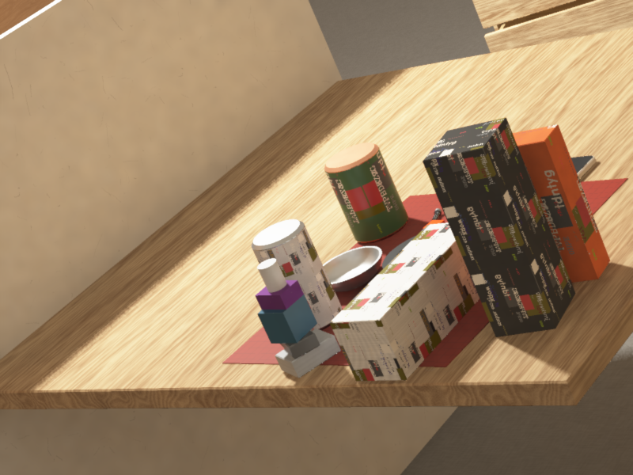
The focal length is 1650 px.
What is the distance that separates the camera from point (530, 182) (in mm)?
1676

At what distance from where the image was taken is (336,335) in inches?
67.89

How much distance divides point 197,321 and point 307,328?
1.013 ft

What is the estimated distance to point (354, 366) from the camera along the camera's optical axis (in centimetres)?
173.4

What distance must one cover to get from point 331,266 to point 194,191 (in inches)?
23.10

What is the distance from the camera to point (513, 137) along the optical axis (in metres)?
1.659

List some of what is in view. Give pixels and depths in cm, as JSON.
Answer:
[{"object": "bowl", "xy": [353, 267], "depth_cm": 201.6}, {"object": "box", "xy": [407, 308], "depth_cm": 171.0}]

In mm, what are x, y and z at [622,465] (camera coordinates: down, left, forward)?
(362, -485, 2617)

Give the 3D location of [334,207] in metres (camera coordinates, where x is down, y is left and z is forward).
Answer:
(-0.042, -0.024, 2.265)

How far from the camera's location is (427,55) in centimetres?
514.7

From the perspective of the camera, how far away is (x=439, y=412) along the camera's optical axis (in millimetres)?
2972

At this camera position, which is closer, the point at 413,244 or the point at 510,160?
the point at 510,160

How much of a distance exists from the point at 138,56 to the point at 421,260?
0.868m

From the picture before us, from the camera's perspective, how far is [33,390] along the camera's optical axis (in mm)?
2103

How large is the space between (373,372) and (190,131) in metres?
0.927

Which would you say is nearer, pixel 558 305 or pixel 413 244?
pixel 558 305

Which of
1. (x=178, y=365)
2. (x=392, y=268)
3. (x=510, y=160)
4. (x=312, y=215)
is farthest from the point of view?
(x=312, y=215)

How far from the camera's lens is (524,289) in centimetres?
166.2
